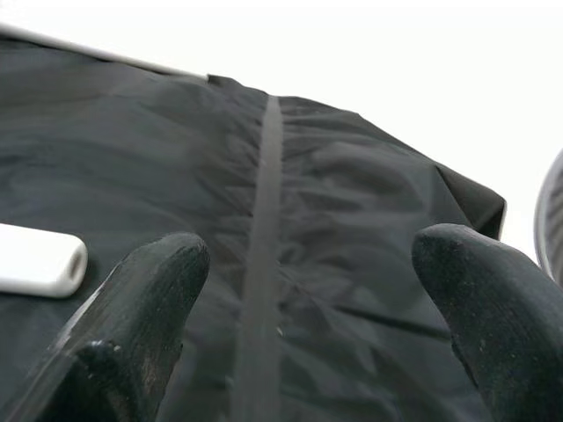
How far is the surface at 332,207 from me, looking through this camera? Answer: Around 21.5 cm.
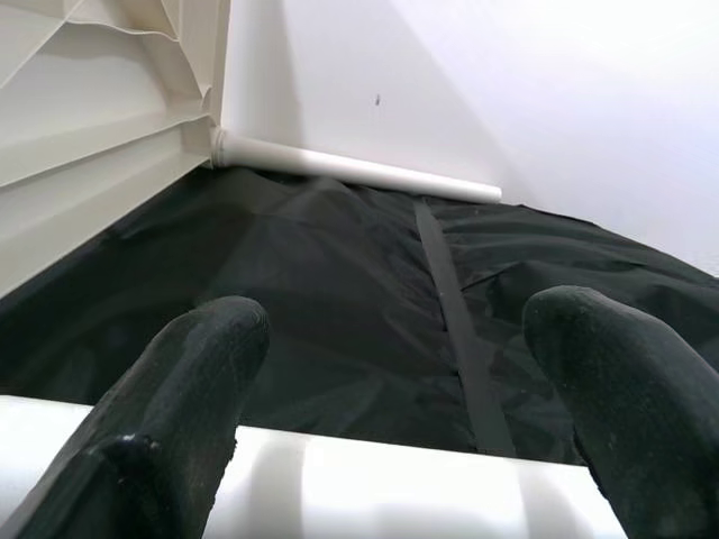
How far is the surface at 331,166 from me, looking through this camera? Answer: Around 57.0 cm.
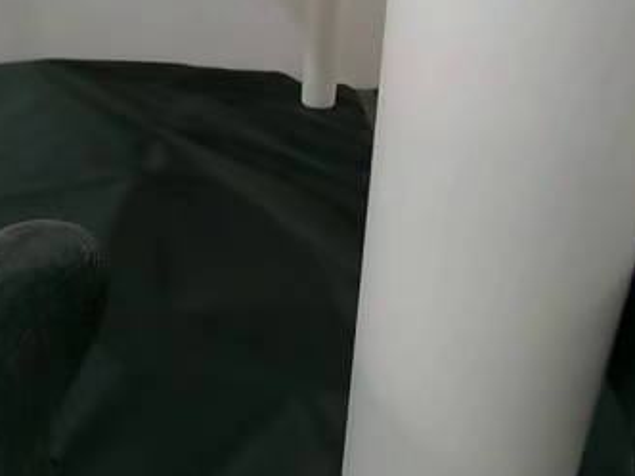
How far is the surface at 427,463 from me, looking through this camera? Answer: Around 9.1 cm.
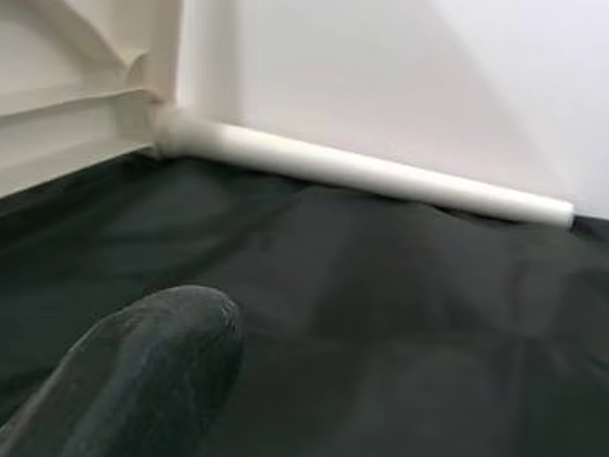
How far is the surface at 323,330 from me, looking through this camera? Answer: Around 29.6 cm.
